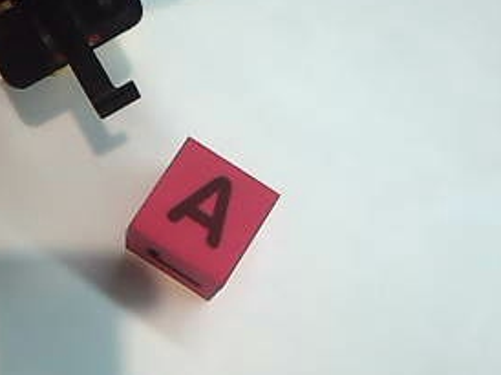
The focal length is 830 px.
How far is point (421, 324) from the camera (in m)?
0.426
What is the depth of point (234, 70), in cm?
44.4
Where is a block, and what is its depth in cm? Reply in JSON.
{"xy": [207, 207], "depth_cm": 37.4}
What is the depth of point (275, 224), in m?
0.429
